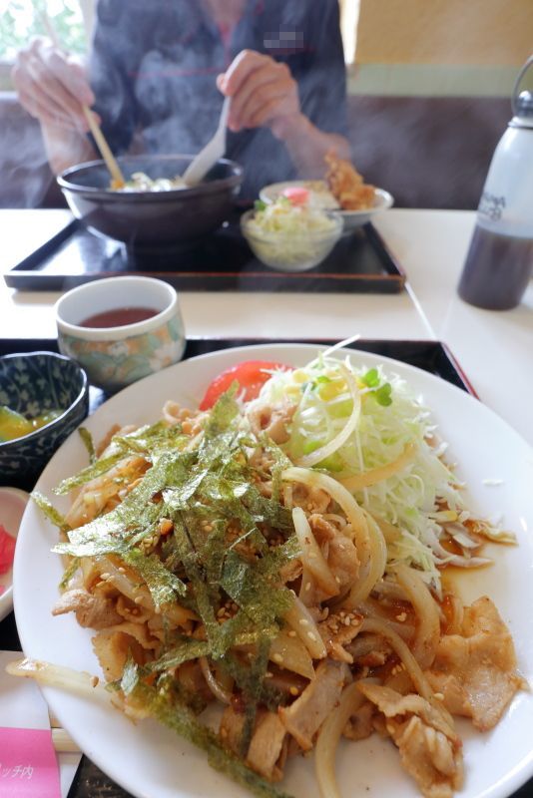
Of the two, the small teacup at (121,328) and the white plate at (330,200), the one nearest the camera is the small teacup.
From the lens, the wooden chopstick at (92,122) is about 0.586 m away.
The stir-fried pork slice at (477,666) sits 0.258 m from the camera.
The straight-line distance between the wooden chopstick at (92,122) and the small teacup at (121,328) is 0.336 m.
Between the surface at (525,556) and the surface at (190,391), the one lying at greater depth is the surface at (190,391).
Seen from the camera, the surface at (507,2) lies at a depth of 0.863 m.
